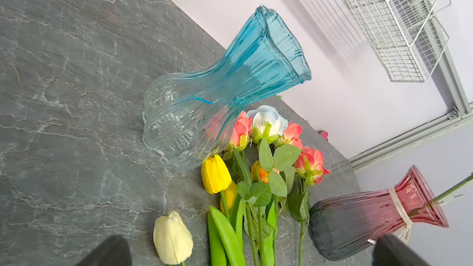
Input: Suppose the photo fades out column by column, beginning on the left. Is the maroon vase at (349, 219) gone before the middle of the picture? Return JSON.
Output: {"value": "no"}
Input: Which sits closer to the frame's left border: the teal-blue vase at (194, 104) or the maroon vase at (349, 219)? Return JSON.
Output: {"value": "the teal-blue vase"}
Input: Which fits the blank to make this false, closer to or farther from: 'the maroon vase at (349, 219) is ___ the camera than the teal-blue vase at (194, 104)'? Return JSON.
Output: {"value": "closer to"}
